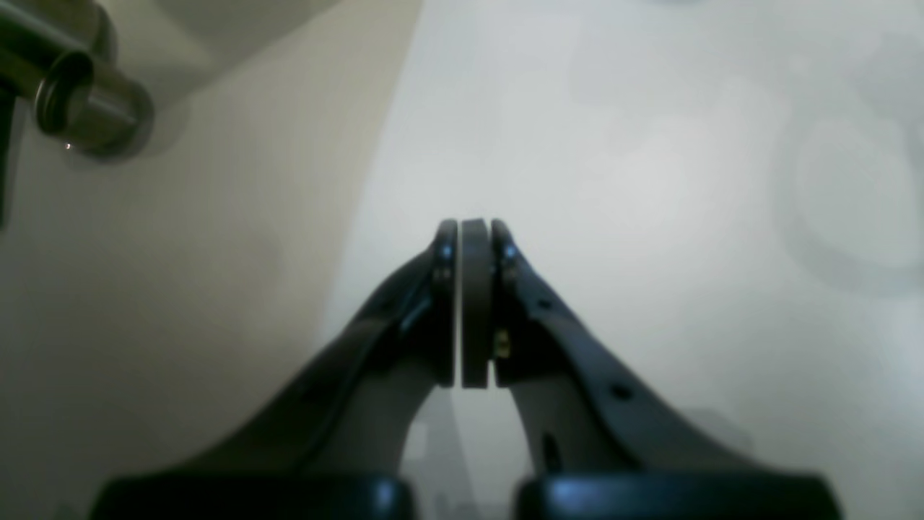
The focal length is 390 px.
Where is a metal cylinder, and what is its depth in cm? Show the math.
Pixel: (91, 107)
Endpoints: (68, 146), (115, 69)
Span in pixels = sqrt((115 - 68)^2 + (146 - 69)^2) = 90 px
Actual span: about 5.7 cm
Depth = focal length * actual span / span in pixels = 390 * 5.7 / 90 = 24.7 cm
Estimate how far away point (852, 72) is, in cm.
18.8
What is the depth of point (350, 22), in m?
0.238
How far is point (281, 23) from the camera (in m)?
0.247
